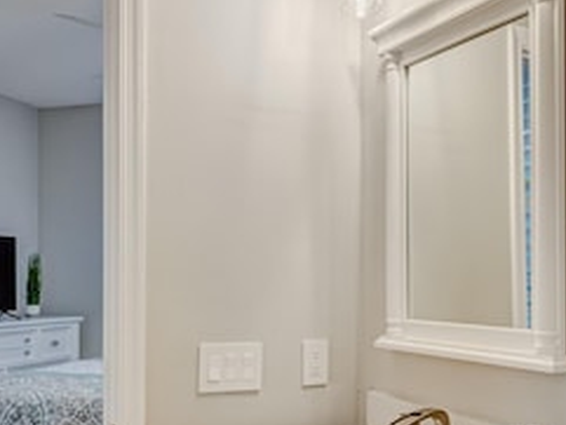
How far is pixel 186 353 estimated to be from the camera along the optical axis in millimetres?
1831

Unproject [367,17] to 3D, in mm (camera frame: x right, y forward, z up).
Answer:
(243, 2053, 540)

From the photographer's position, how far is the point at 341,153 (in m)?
2.05

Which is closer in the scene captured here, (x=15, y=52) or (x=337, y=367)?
(x=337, y=367)

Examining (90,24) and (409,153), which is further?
(90,24)

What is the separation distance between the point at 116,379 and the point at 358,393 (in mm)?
691

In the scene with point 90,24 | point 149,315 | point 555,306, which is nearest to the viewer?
point 555,306

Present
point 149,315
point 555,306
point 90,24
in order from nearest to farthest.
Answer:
point 555,306 → point 149,315 → point 90,24

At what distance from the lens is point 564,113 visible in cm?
140

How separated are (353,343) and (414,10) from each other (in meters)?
0.92

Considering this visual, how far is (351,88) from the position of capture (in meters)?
2.07

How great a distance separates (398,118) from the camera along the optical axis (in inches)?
74.4

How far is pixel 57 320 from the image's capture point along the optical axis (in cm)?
564

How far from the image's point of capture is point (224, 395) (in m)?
1.87

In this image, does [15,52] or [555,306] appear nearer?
[555,306]

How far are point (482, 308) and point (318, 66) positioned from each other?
84 centimetres

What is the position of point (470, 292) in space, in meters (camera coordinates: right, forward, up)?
(0.44, 1.63, -0.19)

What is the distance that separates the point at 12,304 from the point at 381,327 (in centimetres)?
435

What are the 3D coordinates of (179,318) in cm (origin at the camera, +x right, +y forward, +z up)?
(-25, 183, -27)

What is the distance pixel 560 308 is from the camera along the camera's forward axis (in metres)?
1.36

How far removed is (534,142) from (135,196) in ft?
3.08

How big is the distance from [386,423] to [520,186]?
773mm

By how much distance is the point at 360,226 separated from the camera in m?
2.06
